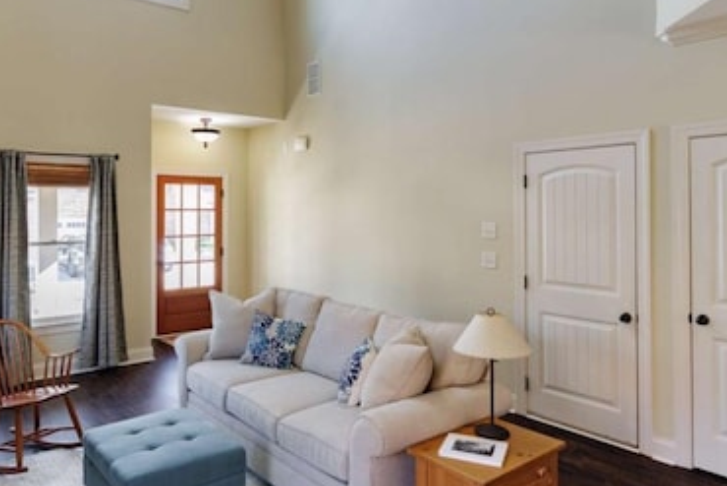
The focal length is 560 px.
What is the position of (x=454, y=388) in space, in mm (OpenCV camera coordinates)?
(475, 758, 3047)

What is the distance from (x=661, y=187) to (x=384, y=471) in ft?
8.12

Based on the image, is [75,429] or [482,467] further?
[75,429]

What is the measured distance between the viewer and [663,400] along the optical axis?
12.1ft

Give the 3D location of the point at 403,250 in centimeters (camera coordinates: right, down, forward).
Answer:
(36, 6, 525)

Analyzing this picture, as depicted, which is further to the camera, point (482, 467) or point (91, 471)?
point (91, 471)

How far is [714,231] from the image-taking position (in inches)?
135

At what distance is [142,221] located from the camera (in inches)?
227

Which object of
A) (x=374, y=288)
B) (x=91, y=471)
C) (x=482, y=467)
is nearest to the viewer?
(x=482, y=467)

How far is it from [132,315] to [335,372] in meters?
3.03

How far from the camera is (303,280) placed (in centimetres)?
657

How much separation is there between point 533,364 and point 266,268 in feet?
12.8

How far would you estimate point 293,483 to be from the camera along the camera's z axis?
3.03 m

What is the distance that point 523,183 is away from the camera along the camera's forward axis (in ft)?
14.0

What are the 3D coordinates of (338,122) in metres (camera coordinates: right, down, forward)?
(-0.28, -1.31, 5.94)

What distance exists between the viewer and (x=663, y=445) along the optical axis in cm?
372

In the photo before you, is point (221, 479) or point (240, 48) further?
point (240, 48)

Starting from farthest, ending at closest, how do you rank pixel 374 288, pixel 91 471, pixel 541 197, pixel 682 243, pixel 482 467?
pixel 374 288 → pixel 541 197 → pixel 682 243 → pixel 91 471 → pixel 482 467

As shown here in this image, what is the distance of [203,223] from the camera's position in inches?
285

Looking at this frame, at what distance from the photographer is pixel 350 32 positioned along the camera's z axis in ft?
18.8

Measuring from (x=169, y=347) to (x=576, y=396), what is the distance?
172 inches

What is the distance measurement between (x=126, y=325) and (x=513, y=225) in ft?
13.0

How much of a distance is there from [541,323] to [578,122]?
4.86 feet
